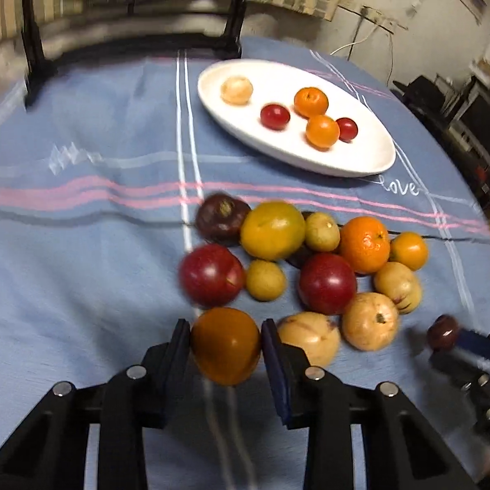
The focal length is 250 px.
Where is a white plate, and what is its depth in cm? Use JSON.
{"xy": [371, 151], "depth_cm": 25.9}
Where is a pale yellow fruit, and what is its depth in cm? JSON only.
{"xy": [310, 331], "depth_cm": 13.7}
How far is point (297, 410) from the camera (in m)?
0.067
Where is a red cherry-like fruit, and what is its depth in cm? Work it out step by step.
Location: (211, 275)
Edge pixels: (193, 250), (229, 301)
Apparent span = √((229 − 193)² + (301 − 250)²) = 62 px
Real span ≈ 3.6 cm
Distance from the camera = focal length × real span ÷ apparent span = 250 × 3.6 ÷ 62 = 14.5 cm
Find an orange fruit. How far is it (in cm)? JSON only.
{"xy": [364, 246], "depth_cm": 16.6}
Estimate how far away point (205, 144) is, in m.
0.229
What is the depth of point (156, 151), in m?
0.216
